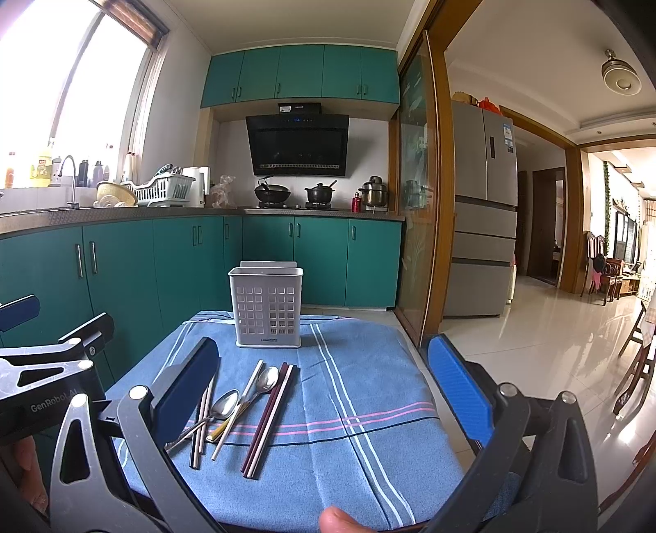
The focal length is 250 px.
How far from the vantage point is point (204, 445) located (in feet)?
0.763

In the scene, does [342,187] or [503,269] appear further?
[342,187]

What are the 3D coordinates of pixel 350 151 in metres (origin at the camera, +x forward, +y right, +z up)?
(2.341, 0.259, 1.156)

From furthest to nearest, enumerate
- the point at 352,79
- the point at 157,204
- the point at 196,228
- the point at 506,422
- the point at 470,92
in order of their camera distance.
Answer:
the point at 470,92 → the point at 352,79 → the point at 196,228 → the point at 157,204 → the point at 506,422

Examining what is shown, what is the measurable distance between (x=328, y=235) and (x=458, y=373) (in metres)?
1.910

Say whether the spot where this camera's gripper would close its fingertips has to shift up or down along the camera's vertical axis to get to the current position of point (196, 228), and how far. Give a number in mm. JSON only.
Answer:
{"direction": "up", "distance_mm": 241}

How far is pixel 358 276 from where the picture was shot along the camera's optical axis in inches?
80.14

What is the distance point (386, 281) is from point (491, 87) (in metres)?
2.894

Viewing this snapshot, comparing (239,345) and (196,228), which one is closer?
(239,345)

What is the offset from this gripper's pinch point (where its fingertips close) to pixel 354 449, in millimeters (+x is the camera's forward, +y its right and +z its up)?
(123, 36, -192)

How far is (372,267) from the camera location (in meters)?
2.019

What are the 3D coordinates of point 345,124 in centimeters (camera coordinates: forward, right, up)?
(193.4, 18.1, 122.6)

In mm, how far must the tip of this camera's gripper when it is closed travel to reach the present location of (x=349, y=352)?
397

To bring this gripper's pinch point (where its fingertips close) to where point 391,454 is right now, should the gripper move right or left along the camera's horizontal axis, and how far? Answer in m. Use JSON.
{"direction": "right", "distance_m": 0.081}

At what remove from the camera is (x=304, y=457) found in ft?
0.782

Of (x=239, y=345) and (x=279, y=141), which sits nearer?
(x=239, y=345)

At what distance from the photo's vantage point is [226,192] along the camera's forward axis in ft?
5.914

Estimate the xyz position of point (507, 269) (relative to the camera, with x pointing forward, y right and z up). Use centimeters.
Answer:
(180.1, 161.1, -2.8)

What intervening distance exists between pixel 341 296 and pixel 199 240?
1.223 metres

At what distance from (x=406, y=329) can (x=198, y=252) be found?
4.782 ft

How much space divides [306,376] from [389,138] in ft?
8.124

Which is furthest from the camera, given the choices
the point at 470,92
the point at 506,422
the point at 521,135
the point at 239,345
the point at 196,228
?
the point at 521,135

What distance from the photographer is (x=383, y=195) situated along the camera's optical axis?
2271mm

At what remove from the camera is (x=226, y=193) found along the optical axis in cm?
180.3

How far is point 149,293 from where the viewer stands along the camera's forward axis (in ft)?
2.762

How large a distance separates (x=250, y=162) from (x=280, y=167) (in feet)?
1.141

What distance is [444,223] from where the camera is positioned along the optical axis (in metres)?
1.397
